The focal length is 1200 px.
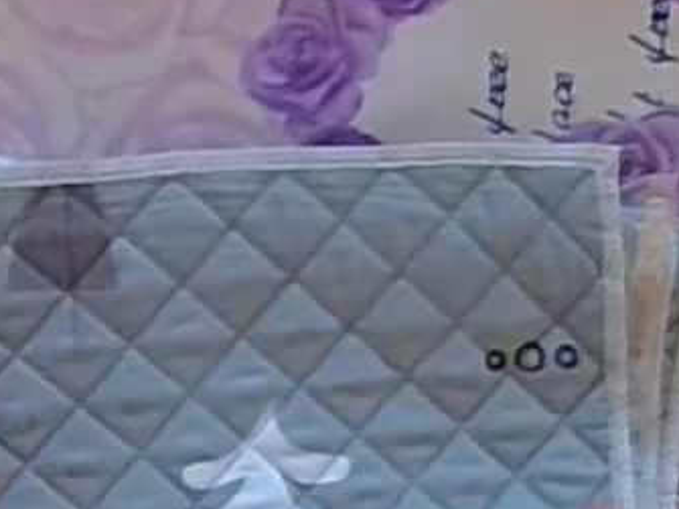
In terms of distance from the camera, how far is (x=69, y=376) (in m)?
0.611

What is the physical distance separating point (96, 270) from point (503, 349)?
0.204 m

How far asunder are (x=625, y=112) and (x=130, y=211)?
0.259 meters

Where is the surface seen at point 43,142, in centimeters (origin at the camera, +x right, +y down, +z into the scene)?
(-15.3, -5.7, 66.5)

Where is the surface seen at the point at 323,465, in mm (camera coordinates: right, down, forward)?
(-8, 107, 610)

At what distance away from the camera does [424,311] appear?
2.002 ft

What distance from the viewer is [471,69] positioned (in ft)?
2.082

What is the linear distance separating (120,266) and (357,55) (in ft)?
0.532

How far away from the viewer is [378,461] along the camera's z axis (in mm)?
615

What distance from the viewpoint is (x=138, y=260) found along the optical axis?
608 mm

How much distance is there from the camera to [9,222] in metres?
0.606

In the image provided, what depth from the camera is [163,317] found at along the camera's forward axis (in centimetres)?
60.3

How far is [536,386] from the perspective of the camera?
610 millimetres

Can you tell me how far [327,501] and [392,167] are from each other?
0.563 feet

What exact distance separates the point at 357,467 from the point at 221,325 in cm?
9.9

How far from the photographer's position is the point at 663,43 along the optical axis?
2.042 feet

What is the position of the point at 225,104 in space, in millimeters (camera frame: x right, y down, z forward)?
(-58, -78, 652)

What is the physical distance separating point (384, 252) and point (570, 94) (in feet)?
0.439
